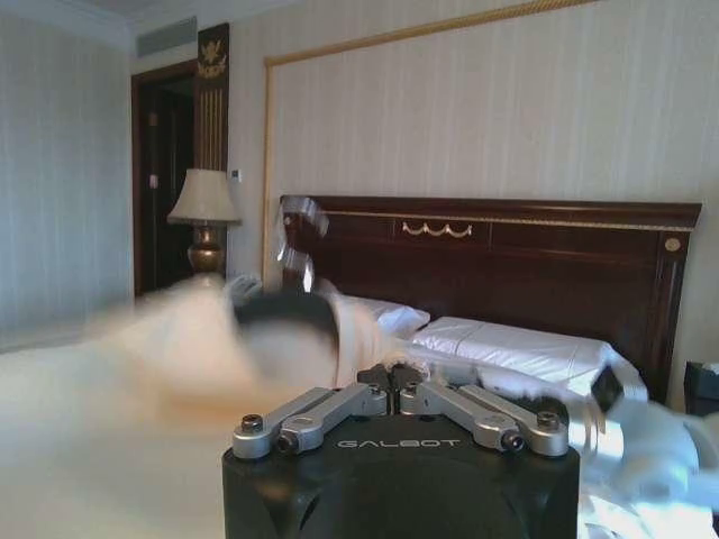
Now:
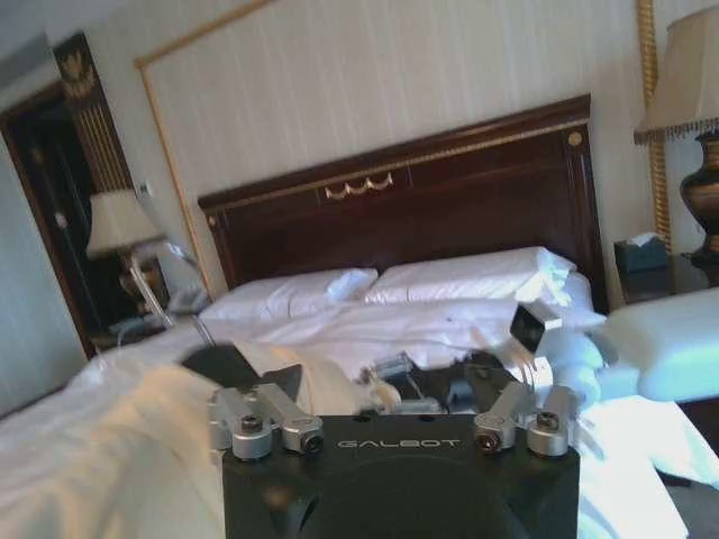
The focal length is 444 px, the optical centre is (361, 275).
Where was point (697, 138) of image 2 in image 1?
out of view
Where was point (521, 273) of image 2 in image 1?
[580, 363]
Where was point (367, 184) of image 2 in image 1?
[446, 229]
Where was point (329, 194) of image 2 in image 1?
[406, 229]
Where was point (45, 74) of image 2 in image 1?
[184, 52]
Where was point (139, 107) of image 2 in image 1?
[256, 101]
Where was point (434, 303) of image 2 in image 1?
[483, 366]
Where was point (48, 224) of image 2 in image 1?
[142, 181]
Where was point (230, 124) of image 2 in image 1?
[333, 138]
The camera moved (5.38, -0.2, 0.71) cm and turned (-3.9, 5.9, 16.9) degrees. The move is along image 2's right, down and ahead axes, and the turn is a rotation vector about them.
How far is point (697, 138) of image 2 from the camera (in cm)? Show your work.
Match in image 1: out of view, so can't triangulate
Depth by eye ≈ 135.8 cm
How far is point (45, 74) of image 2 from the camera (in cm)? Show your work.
Match in image 1: (184, 52)
Lens distortion: small
Without the rotation = (184, 52) rotated by (3.9, -5.9, -16.9) degrees = (53, 74)
Shift in x = 53 − 45 = 8 px, too small to triangulate
Depth by eye ≈ 281.1 cm
